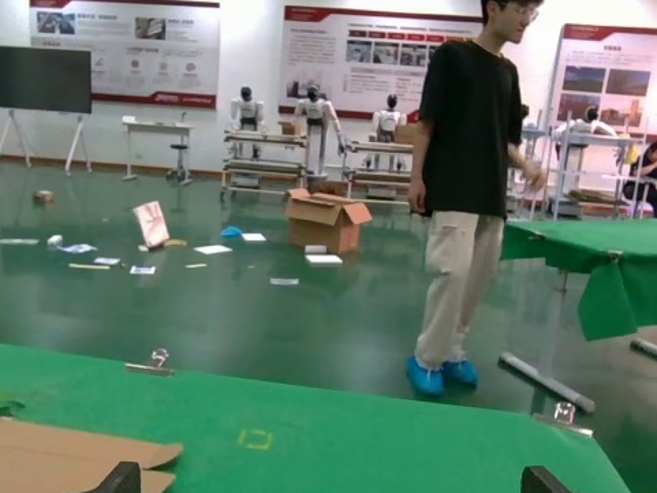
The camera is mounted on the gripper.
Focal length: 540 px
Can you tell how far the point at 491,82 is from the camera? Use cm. about 184.8 centimetres
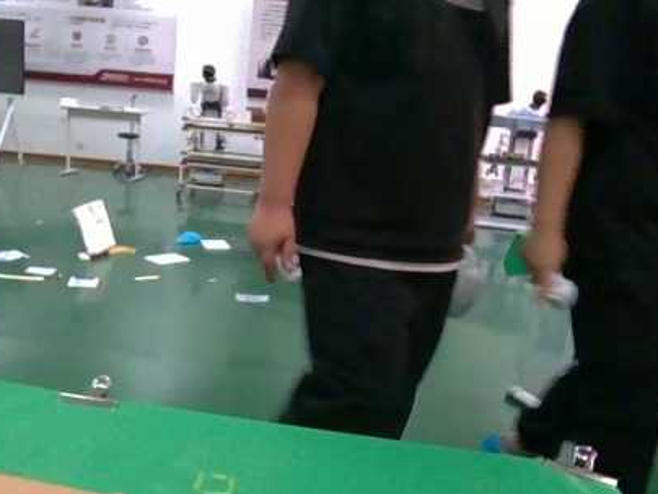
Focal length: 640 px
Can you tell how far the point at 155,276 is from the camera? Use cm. about 369.9 centimetres
